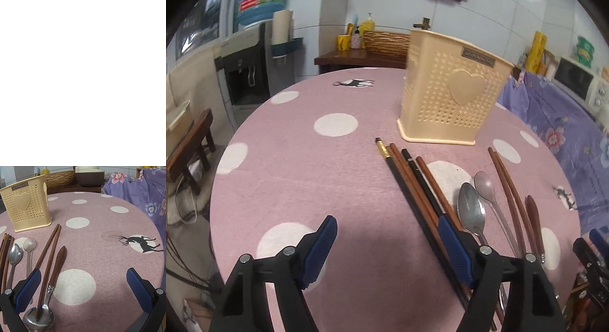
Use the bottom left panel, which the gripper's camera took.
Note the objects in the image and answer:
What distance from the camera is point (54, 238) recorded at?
264 mm

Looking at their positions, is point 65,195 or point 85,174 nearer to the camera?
point 65,195

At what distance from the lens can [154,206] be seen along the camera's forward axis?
26.50 inches

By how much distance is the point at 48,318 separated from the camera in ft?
0.376

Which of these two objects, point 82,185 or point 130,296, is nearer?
point 130,296

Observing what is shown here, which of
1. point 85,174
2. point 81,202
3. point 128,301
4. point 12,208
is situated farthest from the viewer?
point 85,174

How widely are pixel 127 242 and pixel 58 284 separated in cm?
17.5

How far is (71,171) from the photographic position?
2.401 ft

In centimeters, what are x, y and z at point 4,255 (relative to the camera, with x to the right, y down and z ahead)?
(-20.0, 2.1, 22.0)

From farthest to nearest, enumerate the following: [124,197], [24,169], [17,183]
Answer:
1. [24,169]
2. [124,197]
3. [17,183]

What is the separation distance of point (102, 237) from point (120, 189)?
62.9cm

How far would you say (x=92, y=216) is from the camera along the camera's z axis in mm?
338

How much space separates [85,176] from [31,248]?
689 mm

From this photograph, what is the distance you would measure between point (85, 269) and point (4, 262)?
19.3cm

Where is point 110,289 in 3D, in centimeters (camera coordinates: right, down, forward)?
(4.3, 6.5, 15.5)

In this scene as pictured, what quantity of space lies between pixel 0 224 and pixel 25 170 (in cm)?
89.3

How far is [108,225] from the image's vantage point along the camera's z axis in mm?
292

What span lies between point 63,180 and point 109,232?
2.466ft

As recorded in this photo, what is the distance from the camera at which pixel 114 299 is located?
14.2 centimetres

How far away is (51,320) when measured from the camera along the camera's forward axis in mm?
113

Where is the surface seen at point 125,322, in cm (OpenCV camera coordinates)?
(5.8, 10.4, 11.1)

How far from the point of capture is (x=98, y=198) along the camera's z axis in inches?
18.83
